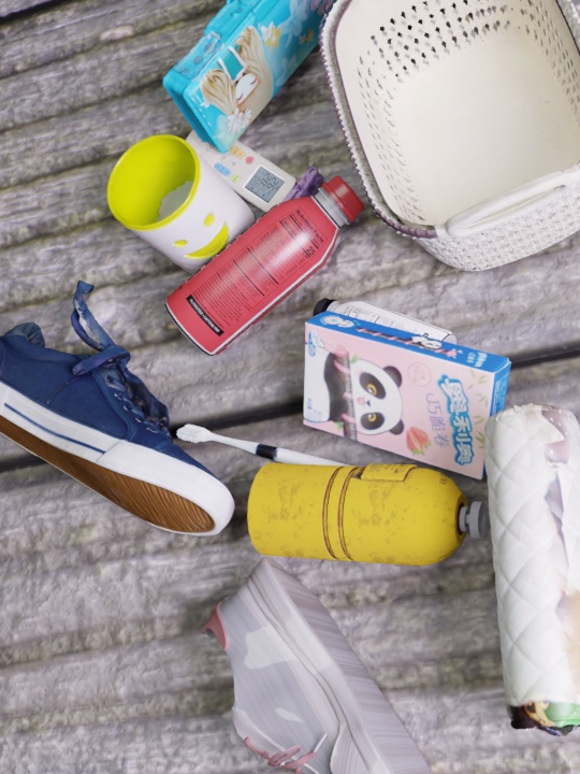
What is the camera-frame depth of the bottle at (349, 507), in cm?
70.8
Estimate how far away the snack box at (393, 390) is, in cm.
72.4
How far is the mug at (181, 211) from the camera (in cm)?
81.5
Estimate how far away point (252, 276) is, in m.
0.77
